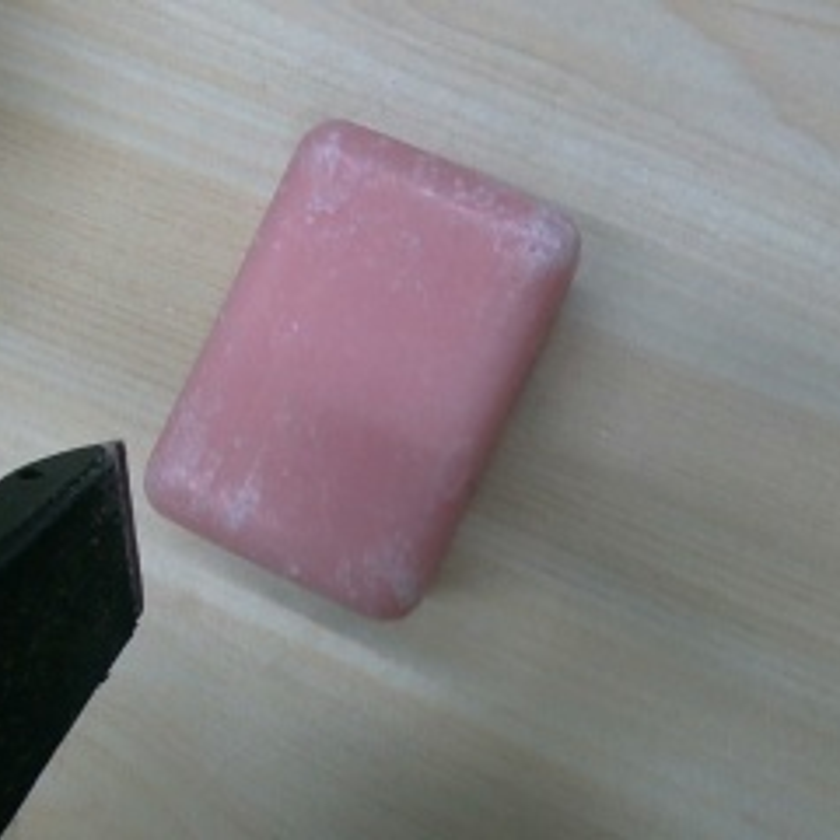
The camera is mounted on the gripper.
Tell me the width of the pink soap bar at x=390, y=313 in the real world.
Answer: Looks like 5.1 centimetres.
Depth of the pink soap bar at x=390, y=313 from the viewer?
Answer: Estimated at 12.6 centimetres.
